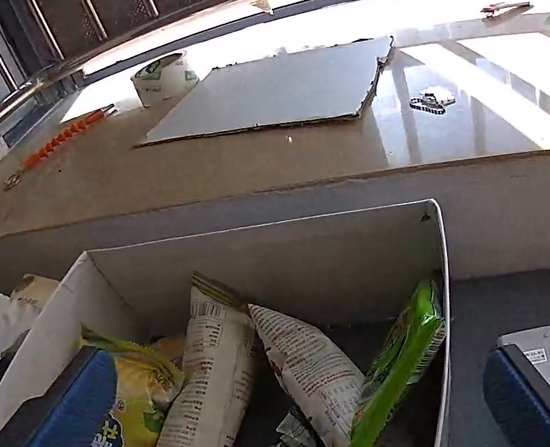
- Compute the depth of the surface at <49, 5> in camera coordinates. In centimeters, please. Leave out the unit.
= 72.6
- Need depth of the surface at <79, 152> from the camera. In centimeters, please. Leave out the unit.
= 57.7
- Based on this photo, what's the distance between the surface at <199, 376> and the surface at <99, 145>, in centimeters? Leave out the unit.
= 39.8
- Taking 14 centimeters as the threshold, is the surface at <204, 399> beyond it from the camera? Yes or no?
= yes
